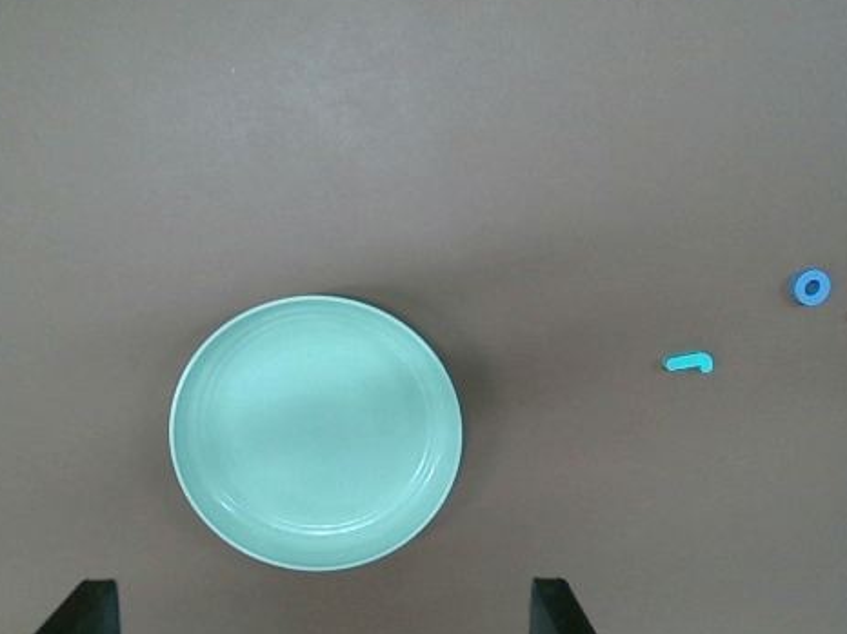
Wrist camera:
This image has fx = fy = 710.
Quick check: the round pale mint-green plate wider than 90 millimeters? yes
what depth is the round pale mint-green plate at 499 millimeters
